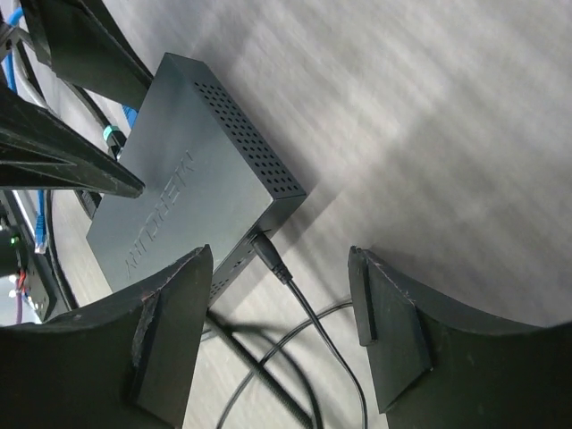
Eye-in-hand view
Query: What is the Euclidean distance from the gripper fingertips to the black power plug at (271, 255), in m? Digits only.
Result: 0.014
